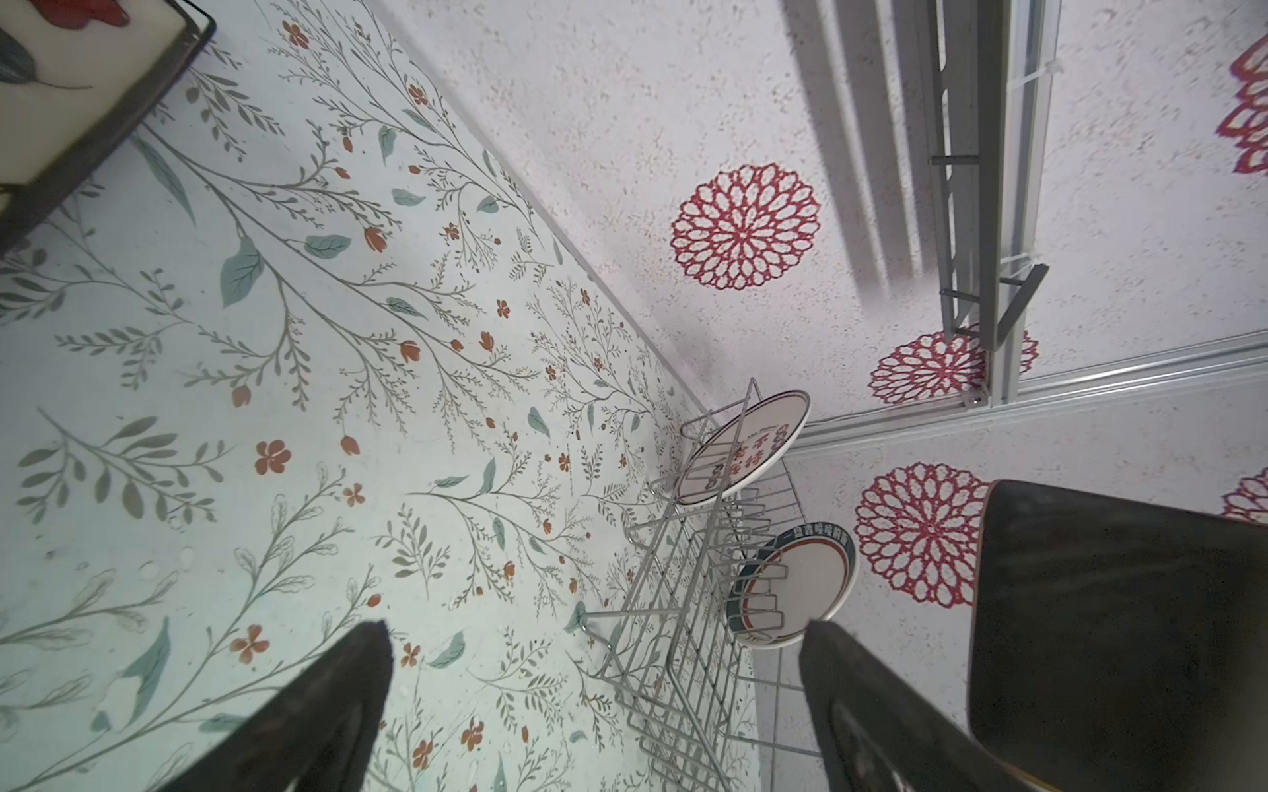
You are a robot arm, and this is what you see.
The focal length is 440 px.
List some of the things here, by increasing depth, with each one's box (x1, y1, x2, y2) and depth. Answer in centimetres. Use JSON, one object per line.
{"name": "metal wall rack", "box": [918, 0, 1048, 372], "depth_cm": 40.7}
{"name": "metal wire dish rack", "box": [581, 380, 819, 792], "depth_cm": 49.9}
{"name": "white oval plate", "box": [675, 390, 810, 506], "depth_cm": 52.7}
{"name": "white oval plate", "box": [726, 522, 857, 649], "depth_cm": 57.6}

